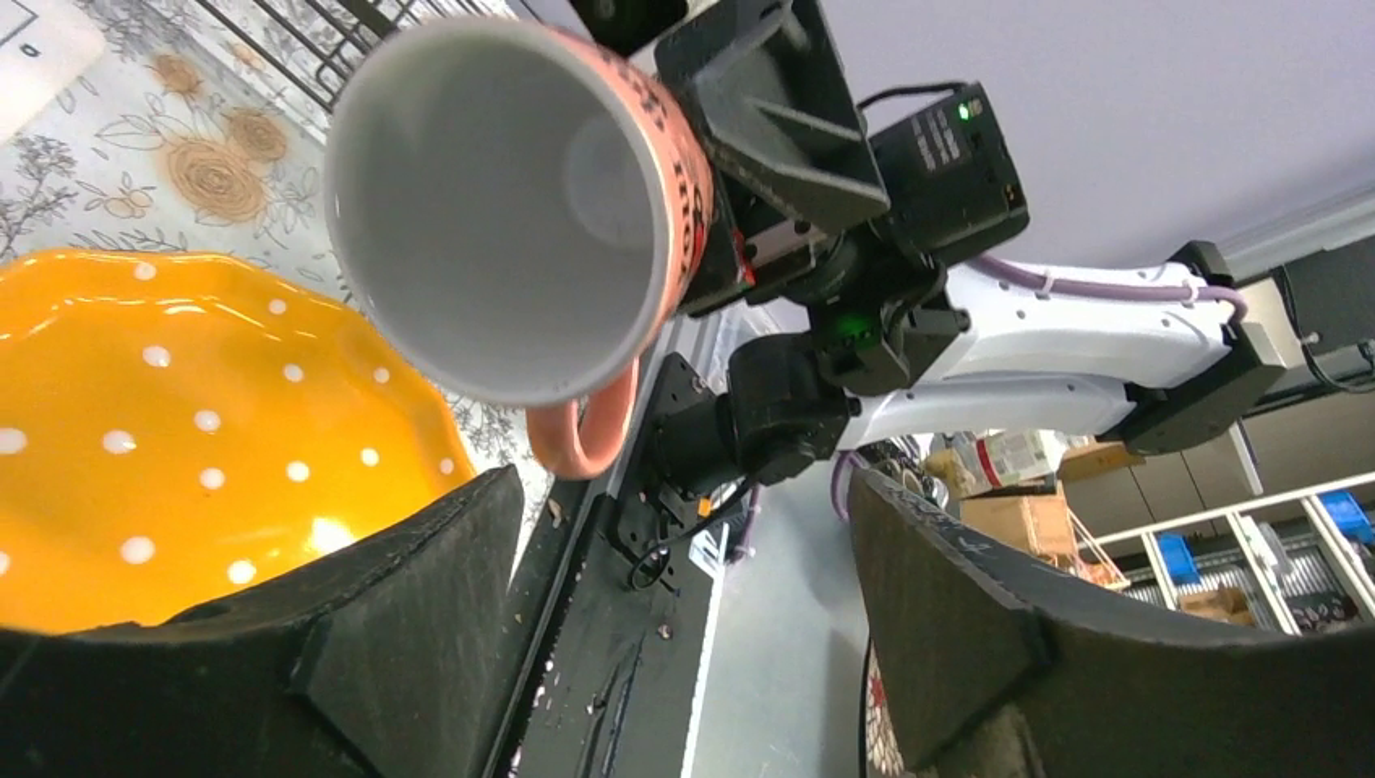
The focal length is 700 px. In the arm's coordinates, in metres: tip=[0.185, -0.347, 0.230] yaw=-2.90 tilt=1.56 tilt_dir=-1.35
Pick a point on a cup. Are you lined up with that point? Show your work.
Cup: at (518, 174)
Spot straight below the gripper: (291, 651)
Gap right in the image ~ -0.047 m (measured parallel to the ground, though from here the point appears right of the landing spot)
Gap up in the image ~ 0.073 m
Image right, in the arm's axes = (cos(yaw), sin(yaw)) = (cos(-2.90), sin(-2.90)) = (-0.971, -0.239)
Image up, in the arm's axes = (-sin(yaw), cos(yaw)) = (0.239, -0.971)
Move = gap right * image right + gap up * image up = -0.047 * (-0.971, -0.239) + 0.073 * (0.239, -0.971) = (0.063, -0.060) m
Goal = tip + move = (0.185, -0.347) + (0.063, -0.060) = (0.248, -0.407) m
Length of the move = sqrt(0.063**2 + (-0.060)**2) = 0.087 m
Lined up (within 0.02 m)? 0.087 >= 0.02, so no
